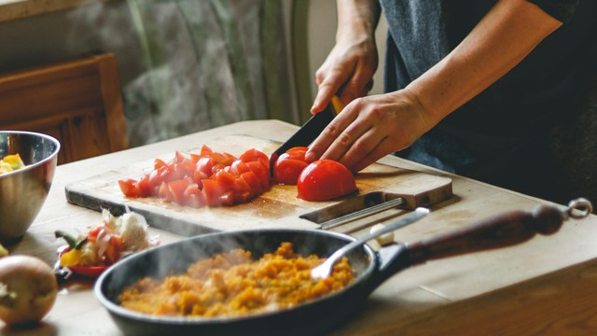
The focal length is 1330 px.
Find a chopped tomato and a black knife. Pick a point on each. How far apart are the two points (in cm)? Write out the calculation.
Chopped tomato: at (204, 179), depth ≈ 168.2 cm
Black knife: at (307, 132), depth ≈ 183.2 cm
Difference across the image ≈ 14.6 cm
Depth difference = 183.2 − 168.2 = 15.0 cm
Distance = √(difference across the image² + depth difference²) = √(14.6² + 15.0²) = 20.9 cm
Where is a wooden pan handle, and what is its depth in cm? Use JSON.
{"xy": [490, 233], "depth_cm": 128.1}
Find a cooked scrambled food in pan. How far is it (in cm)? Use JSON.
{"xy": [237, 286], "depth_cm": 129.2}
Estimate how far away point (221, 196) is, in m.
1.647
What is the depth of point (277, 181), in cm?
173.5
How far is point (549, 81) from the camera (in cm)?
185.9
